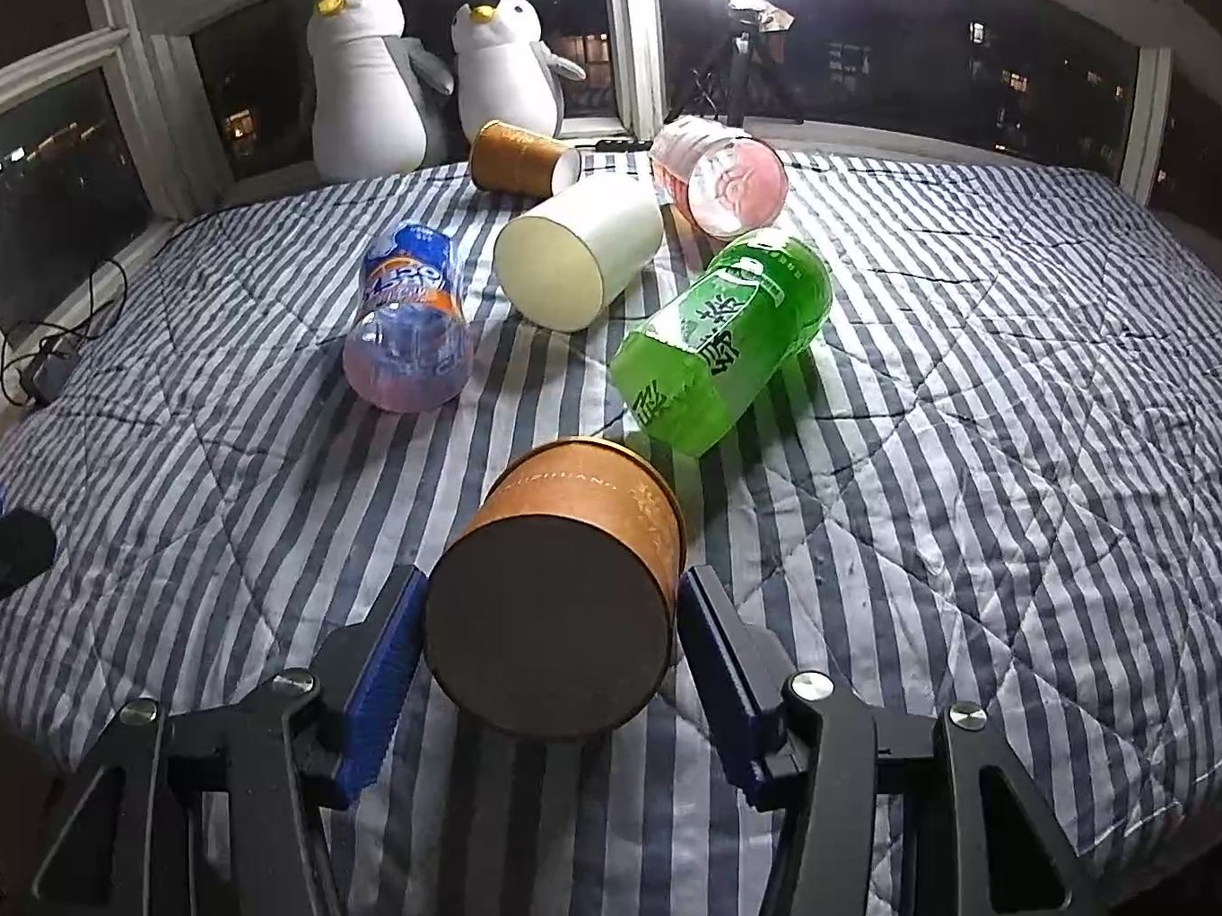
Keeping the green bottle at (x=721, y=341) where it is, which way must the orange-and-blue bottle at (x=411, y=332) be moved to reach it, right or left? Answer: Right
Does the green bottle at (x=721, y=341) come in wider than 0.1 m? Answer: No
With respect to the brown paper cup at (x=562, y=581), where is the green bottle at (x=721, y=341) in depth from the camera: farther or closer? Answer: Farther
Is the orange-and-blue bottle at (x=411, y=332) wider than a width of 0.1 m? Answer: No
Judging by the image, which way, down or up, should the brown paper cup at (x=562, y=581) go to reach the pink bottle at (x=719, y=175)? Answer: Up
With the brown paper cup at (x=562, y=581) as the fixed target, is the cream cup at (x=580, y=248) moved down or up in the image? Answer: Down
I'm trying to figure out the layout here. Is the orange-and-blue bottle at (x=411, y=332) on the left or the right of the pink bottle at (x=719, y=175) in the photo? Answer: Left
